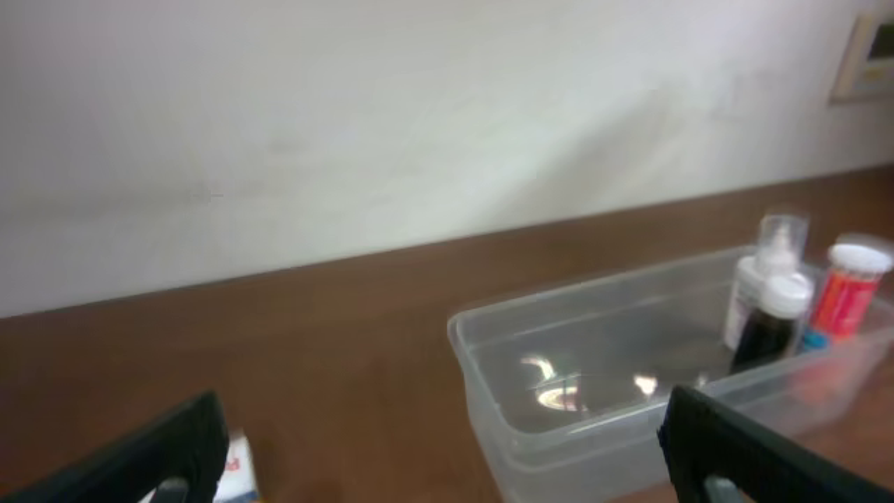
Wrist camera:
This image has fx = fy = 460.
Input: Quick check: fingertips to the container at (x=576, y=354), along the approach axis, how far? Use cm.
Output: Approximately 26.1 centimeters
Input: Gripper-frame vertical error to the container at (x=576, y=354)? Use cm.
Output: Down 19.4 centimeters
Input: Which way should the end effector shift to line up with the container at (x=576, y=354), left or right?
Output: Right
